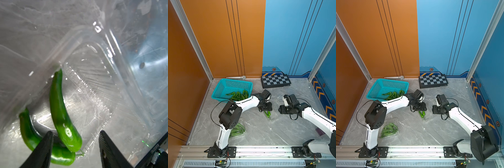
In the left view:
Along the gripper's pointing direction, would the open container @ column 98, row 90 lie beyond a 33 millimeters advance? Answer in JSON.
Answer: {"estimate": true}
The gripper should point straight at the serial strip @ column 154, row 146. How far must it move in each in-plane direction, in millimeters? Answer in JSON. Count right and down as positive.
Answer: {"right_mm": 263, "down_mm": 236}
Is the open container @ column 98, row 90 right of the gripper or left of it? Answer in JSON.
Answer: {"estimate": "right"}
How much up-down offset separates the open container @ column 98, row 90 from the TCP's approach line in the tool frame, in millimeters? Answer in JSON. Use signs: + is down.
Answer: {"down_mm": -9}
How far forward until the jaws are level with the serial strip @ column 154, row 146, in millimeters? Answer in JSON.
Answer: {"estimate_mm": 129}
